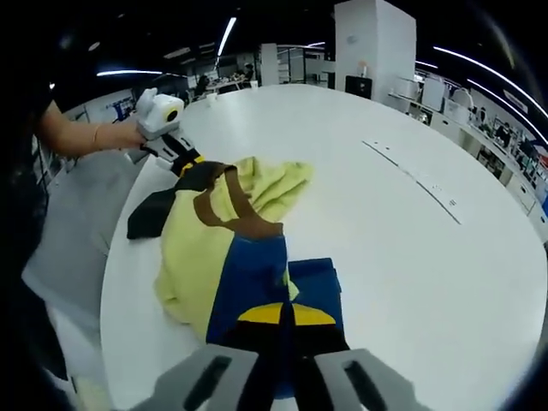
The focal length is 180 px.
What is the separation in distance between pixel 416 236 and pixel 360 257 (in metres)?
0.093

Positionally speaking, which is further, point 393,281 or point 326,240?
point 326,240

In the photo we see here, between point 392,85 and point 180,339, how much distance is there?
3.020 meters

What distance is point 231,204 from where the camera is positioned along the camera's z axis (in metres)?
0.188

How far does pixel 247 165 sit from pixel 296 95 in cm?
85.5

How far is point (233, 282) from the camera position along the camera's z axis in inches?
5.01

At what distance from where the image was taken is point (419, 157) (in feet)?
1.094

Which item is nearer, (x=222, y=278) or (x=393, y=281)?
(x=222, y=278)

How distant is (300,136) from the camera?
395 mm

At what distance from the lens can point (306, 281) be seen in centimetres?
15.1

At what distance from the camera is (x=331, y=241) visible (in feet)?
0.645

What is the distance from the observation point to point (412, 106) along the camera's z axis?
1907 millimetres

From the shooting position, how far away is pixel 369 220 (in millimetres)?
212

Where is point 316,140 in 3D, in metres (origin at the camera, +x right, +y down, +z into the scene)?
(0.075, -0.177, 0.374)

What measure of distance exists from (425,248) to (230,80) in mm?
5834

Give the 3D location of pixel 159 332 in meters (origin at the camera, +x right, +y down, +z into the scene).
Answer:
(-0.128, 0.117, 0.127)

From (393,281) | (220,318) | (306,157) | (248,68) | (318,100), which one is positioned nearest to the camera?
(220,318)
